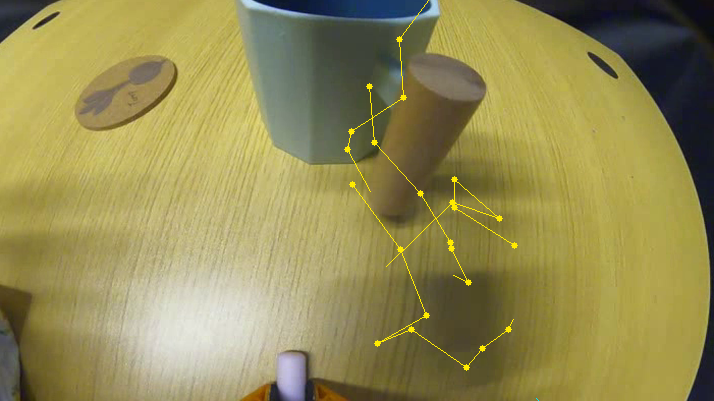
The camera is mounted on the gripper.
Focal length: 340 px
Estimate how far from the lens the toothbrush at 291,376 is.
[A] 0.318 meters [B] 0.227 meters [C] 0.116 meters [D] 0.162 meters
C
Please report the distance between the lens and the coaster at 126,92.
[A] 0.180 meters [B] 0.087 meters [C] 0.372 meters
A
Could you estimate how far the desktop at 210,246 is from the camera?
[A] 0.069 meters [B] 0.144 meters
B
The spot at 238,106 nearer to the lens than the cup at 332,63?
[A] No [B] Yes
A
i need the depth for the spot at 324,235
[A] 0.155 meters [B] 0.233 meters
A
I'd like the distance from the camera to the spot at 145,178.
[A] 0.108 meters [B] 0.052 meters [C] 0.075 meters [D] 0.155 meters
D
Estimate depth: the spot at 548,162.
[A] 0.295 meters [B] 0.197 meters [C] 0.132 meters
B
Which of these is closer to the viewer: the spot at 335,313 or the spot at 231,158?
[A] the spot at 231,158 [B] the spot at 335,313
B
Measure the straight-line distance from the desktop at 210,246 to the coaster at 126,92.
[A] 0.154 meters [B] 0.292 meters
A
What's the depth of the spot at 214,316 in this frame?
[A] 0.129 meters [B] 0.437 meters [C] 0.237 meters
A
